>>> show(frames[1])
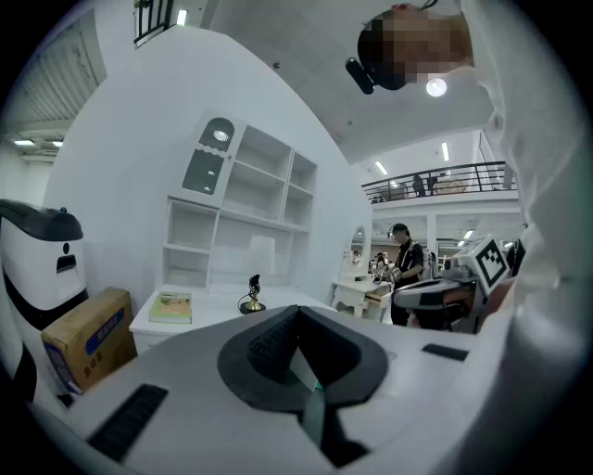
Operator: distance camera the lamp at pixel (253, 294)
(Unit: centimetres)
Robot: 65.4
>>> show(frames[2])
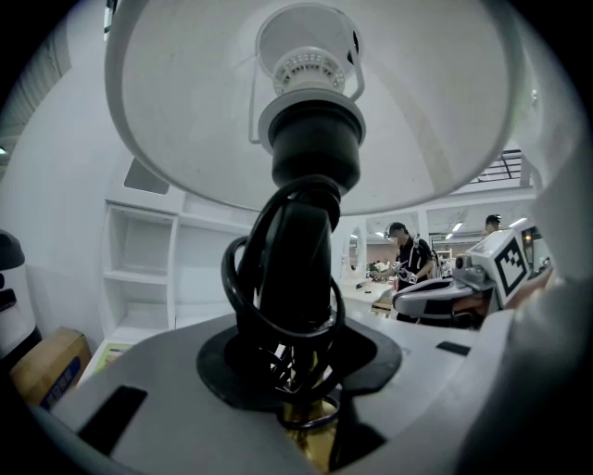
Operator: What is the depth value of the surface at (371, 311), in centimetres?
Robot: 121.0
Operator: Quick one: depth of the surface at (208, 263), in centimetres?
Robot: 70.8
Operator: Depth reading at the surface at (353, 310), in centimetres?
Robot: 132.2
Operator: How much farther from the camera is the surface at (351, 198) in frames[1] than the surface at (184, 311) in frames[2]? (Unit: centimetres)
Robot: 143.2
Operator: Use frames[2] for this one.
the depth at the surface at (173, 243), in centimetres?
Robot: 43.0
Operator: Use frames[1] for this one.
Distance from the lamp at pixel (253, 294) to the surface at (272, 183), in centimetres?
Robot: 81.1
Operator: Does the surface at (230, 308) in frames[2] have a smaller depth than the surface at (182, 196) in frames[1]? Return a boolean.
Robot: false
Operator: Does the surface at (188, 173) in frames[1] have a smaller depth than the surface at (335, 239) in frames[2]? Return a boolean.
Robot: true
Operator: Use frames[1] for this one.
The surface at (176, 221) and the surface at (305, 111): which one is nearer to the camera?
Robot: surface at (176, 221)
